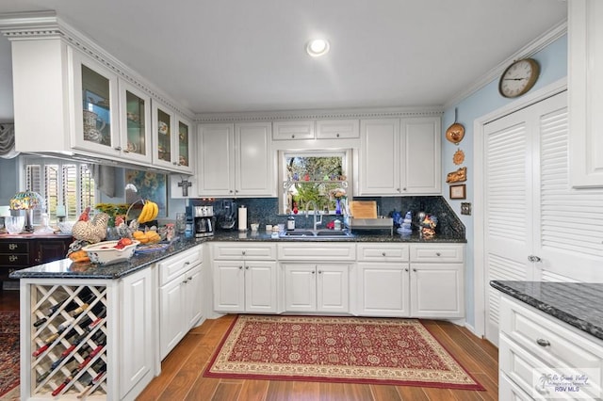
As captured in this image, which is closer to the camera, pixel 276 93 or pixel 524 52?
pixel 524 52

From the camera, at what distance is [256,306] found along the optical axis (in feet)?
8.30

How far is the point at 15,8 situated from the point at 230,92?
136 centimetres

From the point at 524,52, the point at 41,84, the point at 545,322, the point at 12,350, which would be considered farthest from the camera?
the point at 12,350

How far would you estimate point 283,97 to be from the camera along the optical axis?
245cm

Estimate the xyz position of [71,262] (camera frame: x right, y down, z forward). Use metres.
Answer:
(-1.60, 0.43, 1.63)

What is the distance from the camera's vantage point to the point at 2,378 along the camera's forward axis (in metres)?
1.74

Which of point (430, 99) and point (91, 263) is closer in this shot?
point (91, 263)

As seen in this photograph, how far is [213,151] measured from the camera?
2.90m

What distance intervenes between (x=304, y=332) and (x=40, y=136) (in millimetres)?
2461

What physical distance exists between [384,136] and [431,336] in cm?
213

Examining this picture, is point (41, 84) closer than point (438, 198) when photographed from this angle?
Yes

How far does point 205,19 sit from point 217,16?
0.25 feet

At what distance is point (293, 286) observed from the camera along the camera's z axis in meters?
2.53

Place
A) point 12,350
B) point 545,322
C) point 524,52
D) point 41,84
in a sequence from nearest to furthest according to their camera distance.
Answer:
point 545,322 < point 41,84 < point 524,52 < point 12,350

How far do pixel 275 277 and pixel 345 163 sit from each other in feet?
5.44

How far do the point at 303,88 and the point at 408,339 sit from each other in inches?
100

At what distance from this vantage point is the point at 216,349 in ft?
6.73

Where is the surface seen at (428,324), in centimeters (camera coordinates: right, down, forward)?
(131, 128, 242)

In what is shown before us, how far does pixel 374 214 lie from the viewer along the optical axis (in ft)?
9.14

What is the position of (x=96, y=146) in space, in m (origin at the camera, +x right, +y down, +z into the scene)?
(-1.38, -0.36, 1.58)

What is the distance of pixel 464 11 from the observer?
1.34 metres

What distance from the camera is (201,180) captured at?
2912 millimetres
